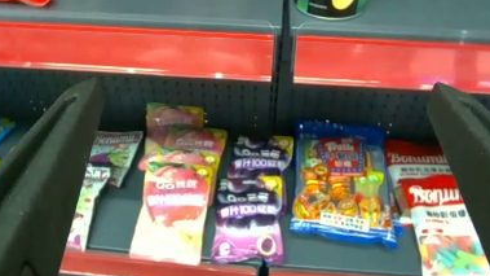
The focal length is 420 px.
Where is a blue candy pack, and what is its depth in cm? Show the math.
Position in the image: (341, 209)
Endpoints: (297, 180), (386, 185)
Size in the image = √((386 − 297)² + (185 − 180)²) = 89 px
Physical size ≈ 15.1 cm
Depth = focal length × physical size / size in the image = 420 × 15.1 / 89 = 71.3 cm
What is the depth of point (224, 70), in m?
0.367
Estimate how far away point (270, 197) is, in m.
0.711
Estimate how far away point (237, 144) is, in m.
0.798
